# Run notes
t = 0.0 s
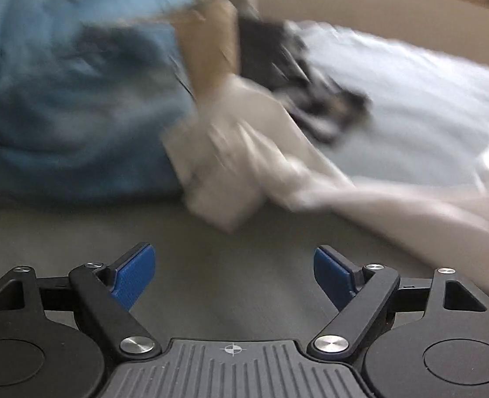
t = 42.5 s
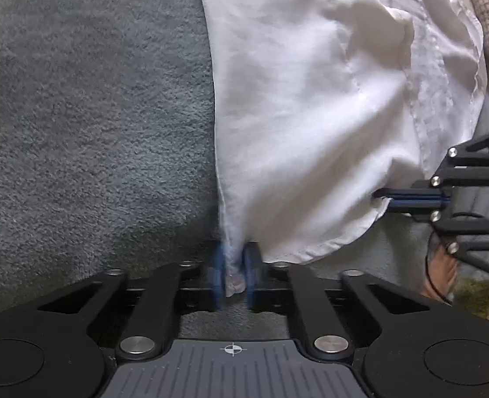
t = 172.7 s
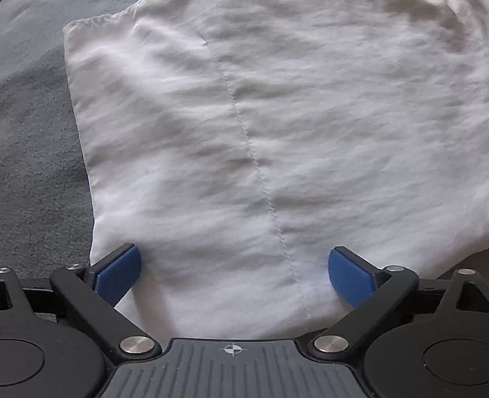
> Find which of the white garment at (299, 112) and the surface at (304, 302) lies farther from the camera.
Probably the white garment at (299, 112).
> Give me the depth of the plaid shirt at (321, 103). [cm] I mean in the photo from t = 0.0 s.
Somewhere near 39.5 centimetres.
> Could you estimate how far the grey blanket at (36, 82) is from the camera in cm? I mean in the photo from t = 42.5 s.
Roughly 14.6 centimetres from the viewpoint.
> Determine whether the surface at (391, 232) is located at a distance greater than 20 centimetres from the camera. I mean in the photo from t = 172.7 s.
no
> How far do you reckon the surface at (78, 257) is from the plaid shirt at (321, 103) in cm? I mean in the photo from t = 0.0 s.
approx 32.6 centimetres
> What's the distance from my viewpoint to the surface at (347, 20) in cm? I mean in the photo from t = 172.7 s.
It's about 21.0 centimetres away.
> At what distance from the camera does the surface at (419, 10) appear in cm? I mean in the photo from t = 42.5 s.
About 29.3 centimetres.
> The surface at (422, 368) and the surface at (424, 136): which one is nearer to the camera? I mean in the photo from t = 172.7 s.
I'd say the surface at (422, 368).
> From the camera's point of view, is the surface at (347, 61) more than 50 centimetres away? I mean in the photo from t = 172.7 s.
no
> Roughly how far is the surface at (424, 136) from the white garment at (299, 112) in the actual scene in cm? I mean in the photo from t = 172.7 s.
roughly 8.0 centimetres
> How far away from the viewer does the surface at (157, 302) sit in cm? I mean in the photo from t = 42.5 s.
Estimated at 8.1 centimetres.
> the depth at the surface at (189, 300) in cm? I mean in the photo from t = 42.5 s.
Somewhere near 10.0 centimetres.
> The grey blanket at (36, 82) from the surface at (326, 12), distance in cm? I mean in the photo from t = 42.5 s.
About 18.8 centimetres apart.
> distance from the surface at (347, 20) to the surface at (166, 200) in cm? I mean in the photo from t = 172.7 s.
About 18.2 centimetres, straight-line.
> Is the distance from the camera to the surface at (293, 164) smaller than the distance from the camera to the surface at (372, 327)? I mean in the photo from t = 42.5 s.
no
